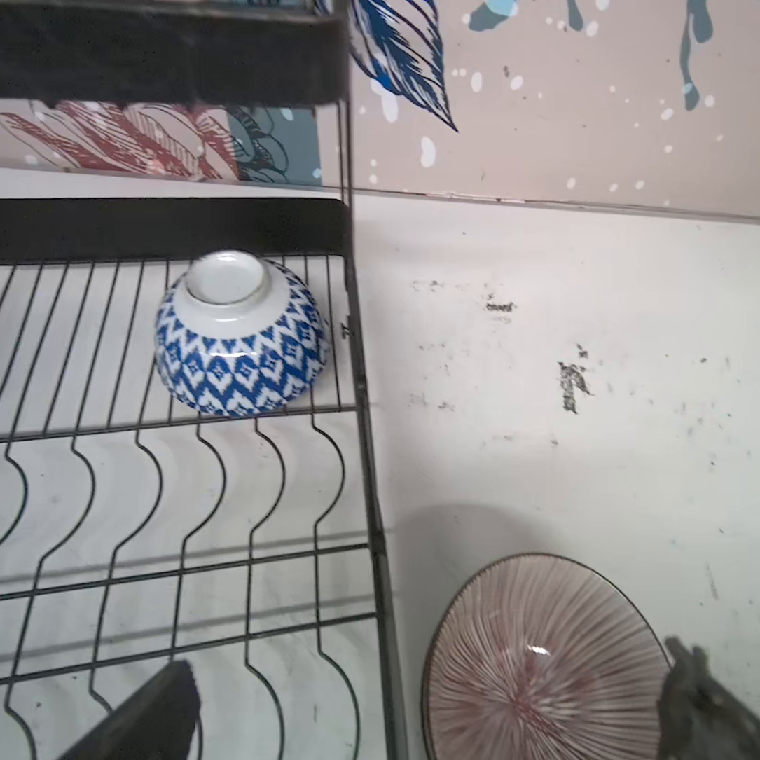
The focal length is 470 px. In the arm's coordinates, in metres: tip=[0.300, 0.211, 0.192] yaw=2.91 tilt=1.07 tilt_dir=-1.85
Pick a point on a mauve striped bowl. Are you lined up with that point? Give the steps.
Mauve striped bowl: at (548, 660)
Where the gripper would land if lowered straight down: (395, 729)
Error right in the picture: about 0.076 m
Error up in the picture: about 0.027 m
Picture right, in the arm's axes = (cos(yaw), sin(yaw)) = (cos(2.91), sin(2.91)) = (-0.973, 0.230)
Picture up, in the arm's axes = (-sin(yaw), cos(yaw)) = (-0.230, -0.973)
Move = error right * picture right + error up * picture up = 0.076 * (-0.973, 0.230) + 0.027 * (-0.230, -0.973) = (-0.080, -0.009) m
Target = tip + move = (0.300, 0.211) + (-0.080, -0.009) = (0.220, 0.202) m
Distance to move = sqrt((-0.080)^2 + (-0.009)^2) = 0.081 m
Lined up (within 0.02 m)? 0.081 >= 0.02, so no
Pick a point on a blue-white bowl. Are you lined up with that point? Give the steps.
Blue-white bowl: at (240, 334)
Where the gripper would land if lowered straight down: (395, 729)
Error right in the picture: about -0.101 m
Error up in the picture: about 0.185 m
Picture right, in the arm's axes = (cos(yaw), sin(yaw)) = (cos(2.91), sin(2.91)) = (-0.973, 0.230)
Picture up, in the arm's axes = (-sin(yaw), cos(yaw)) = (-0.230, -0.973)
Move = error right * picture right + error up * picture up = -0.101 * (-0.973, 0.230) + 0.185 * (-0.230, -0.973) = (0.056, -0.203) m
Target = tip + move = (0.300, 0.211) + (0.056, -0.203) = (0.356, 0.008) m
Distance to move = sqrt(0.056^2 + (-0.203)^2) = 0.211 m
Lined up (within 0.02 m)? 0.211 >= 0.02, so no
